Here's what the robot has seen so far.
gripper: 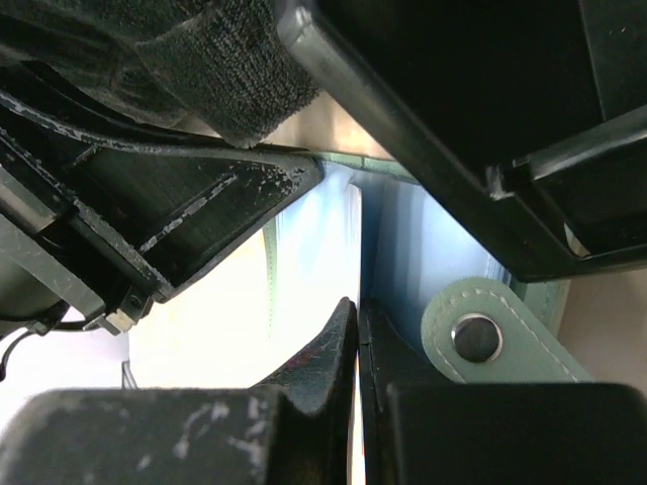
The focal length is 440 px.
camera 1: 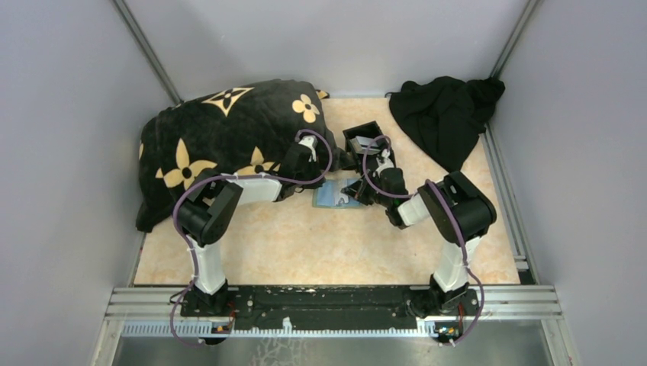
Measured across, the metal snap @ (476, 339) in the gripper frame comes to 1.0 centimetres.
